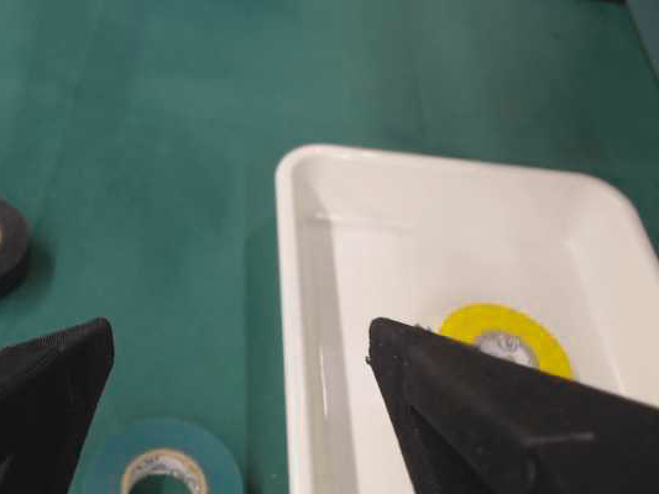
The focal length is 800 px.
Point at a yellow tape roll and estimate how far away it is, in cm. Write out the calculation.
Position in the image: (506, 334)
Edge pixels: (450, 314), (564, 352)
Span in the image = √((564 − 450)² + (352 − 314)²) = 120 px
True span ≈ 6.4 cm
Distance from the camera = focal length × true span / span in the image = 800 × 6.4 / 120 = 42.7 cm
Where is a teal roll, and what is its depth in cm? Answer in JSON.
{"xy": [155, 447], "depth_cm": 35.9}
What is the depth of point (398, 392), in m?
0.140
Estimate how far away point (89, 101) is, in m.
0.518
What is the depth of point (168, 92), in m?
0.538
